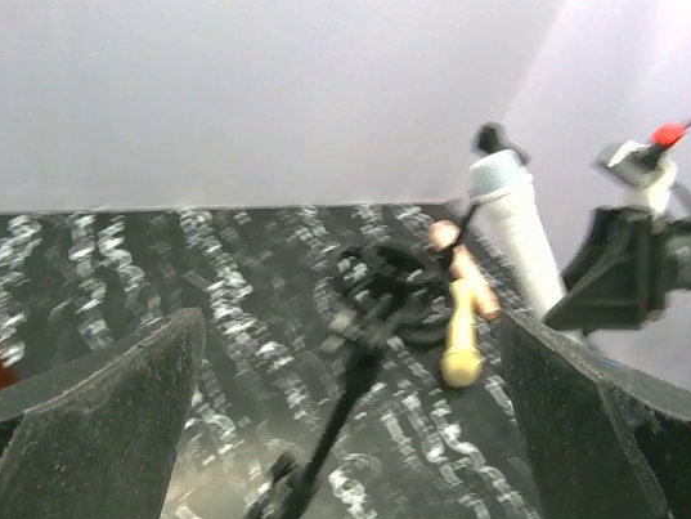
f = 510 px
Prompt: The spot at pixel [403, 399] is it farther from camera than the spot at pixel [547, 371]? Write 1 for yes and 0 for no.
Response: 1

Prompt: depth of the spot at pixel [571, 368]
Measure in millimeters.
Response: 100

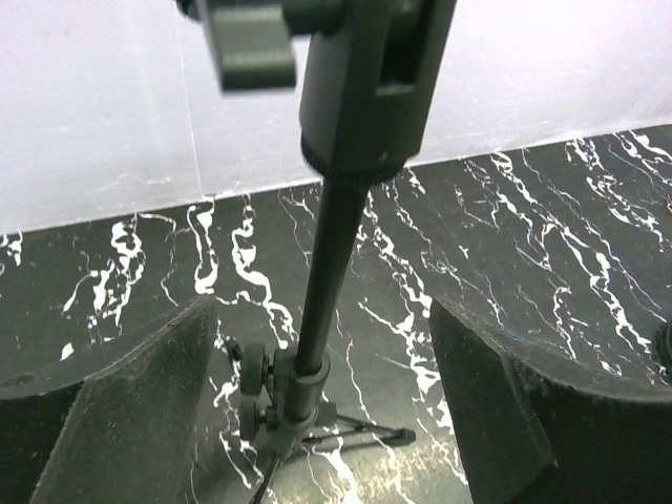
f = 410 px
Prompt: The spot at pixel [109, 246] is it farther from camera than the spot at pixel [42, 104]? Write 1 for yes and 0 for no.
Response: 1

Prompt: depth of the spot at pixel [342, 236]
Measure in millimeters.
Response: 106

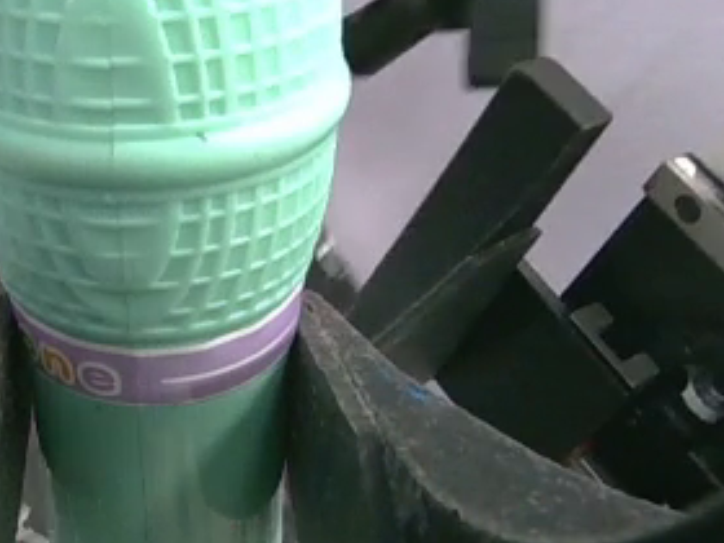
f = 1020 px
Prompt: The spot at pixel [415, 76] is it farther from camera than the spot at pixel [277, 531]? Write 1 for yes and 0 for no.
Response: 1

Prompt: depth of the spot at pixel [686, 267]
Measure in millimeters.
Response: 224

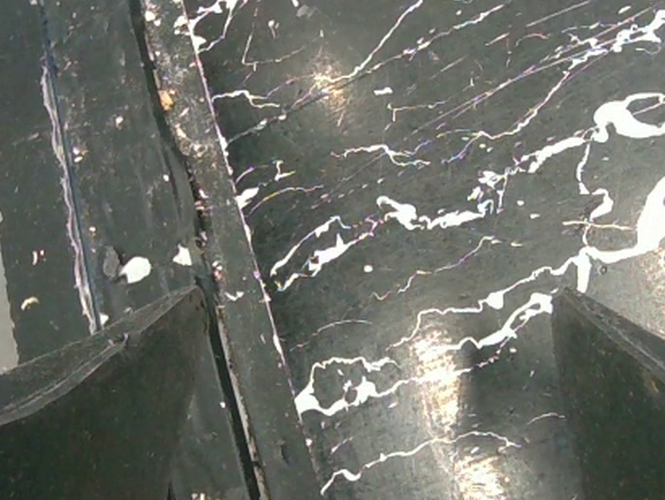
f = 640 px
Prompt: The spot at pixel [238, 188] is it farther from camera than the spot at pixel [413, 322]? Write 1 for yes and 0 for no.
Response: 1

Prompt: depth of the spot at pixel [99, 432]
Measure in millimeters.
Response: 99

